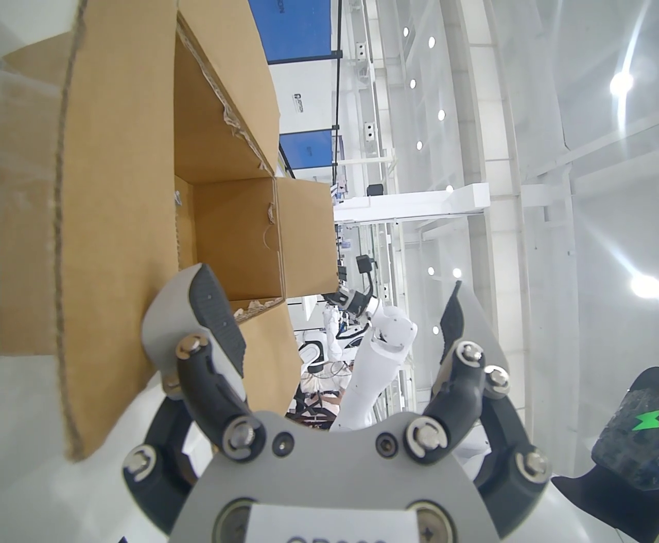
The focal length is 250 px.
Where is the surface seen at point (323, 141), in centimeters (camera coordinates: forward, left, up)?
(383.2, 19.2, 204.4)

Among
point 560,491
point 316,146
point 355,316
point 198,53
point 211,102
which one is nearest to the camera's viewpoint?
point 198,53

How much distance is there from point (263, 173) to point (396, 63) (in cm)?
776.5

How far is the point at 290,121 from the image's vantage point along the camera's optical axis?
3.490 metres

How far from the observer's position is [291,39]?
2214 millimetres

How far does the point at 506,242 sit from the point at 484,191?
1061 millimetres

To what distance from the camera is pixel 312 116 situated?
11.079 ft

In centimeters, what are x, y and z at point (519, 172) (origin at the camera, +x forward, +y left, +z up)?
(428.7, -331.3, 178.5)

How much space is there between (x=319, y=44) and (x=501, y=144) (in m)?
3.818

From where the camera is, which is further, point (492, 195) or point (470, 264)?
point (470, 264)

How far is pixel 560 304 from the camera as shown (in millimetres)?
3920

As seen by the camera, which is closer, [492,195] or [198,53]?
[198,53]

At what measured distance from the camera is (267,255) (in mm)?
439

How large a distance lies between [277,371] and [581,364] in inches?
210.91

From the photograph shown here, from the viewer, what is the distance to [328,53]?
2381 millimetres

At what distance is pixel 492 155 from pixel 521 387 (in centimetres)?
455.8

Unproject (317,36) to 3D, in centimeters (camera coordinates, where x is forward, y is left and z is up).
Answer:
(218.5, 17.3, 220.1)

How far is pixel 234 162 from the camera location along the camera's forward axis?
37.9cm

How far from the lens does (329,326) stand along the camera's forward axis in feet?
6.454

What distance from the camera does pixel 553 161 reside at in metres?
3.739

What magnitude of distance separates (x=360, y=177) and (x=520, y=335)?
493.1 centimetres

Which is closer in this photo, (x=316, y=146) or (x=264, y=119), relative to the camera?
(x=264, y=119)

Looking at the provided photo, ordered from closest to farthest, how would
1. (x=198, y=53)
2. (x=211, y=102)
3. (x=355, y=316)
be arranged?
(x=198, y=53), (x=211, y=102), (x=355, y=316)
